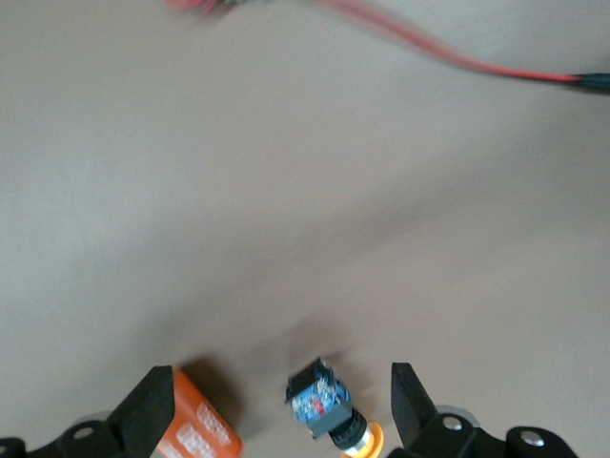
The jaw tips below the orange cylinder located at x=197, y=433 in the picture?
Nope.
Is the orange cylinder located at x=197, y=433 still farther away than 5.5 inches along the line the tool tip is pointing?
nope
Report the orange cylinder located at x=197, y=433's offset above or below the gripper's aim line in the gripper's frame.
The up/down offset of the orange cylinder located at x=197, y=433 from the tool axis, in the end effector's frame, is 8.6 centimetres down.
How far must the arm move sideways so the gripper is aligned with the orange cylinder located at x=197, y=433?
Roughly 6.7 centimetres left for the orange cylinder located at x=197, y=433.
